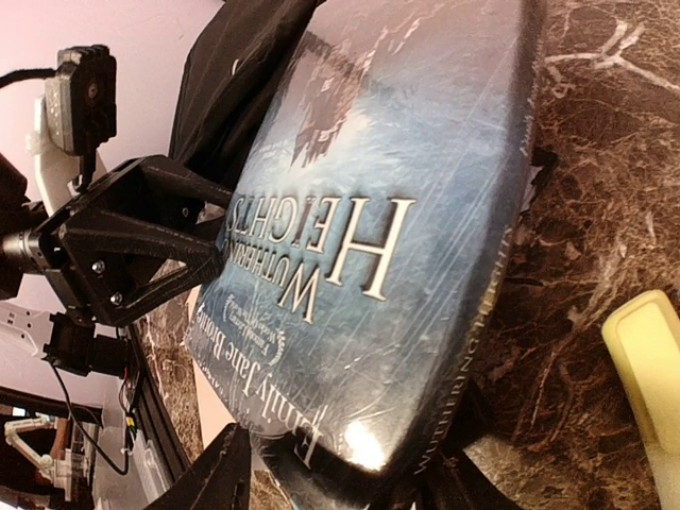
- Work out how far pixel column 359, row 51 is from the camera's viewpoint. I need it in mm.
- 122 millimeters
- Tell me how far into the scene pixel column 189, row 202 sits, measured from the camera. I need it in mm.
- 215 millimeters
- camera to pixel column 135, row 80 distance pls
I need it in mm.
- 624 millimeters
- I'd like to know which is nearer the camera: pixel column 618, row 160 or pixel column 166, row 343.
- pixel column 618, row 160
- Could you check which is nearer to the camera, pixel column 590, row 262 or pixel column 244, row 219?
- pixel column 590, row 262
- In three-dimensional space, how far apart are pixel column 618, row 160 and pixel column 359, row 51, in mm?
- 105 millimeters
